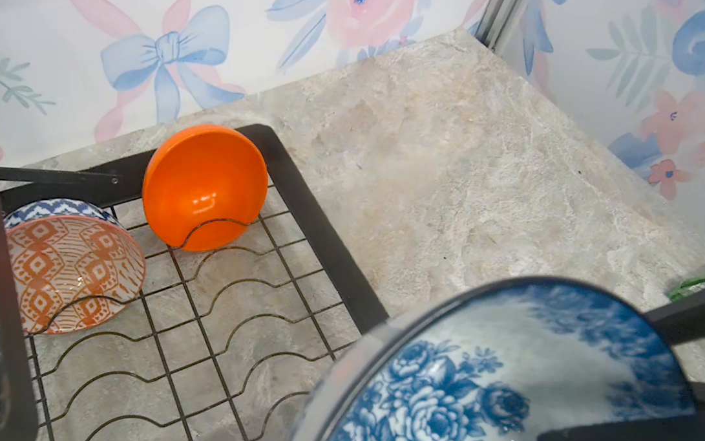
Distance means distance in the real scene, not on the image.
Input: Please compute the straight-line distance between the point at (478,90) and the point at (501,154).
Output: 11.3 centimeters.
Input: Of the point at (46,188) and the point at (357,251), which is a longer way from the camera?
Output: The point at (357,251).
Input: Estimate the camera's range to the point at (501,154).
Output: 58.4 centimeters.
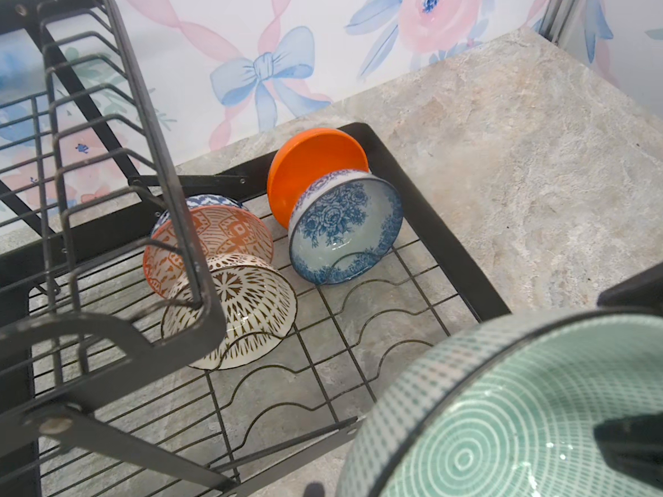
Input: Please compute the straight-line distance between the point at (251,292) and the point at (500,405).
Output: 27.8 centimeters.
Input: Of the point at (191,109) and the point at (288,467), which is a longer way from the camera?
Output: The point at (191,109).
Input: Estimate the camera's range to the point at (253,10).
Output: 46.1 centimeters.
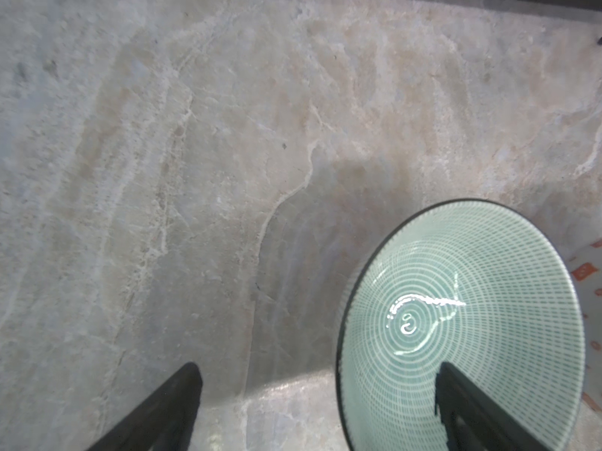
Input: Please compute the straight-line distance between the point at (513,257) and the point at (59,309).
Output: 20.8 centimeters.
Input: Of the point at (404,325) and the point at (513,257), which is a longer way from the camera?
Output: The point at (404,325).
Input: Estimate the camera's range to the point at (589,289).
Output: 11.7 centimeters.
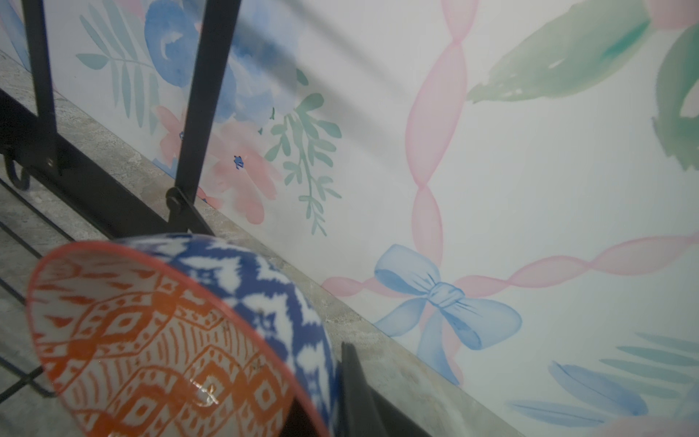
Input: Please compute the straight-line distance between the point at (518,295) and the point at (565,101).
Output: 14.9 centimeters.
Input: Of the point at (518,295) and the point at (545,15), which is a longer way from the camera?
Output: The point at (518,295).
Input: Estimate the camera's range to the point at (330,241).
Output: 25.3 centimeters.
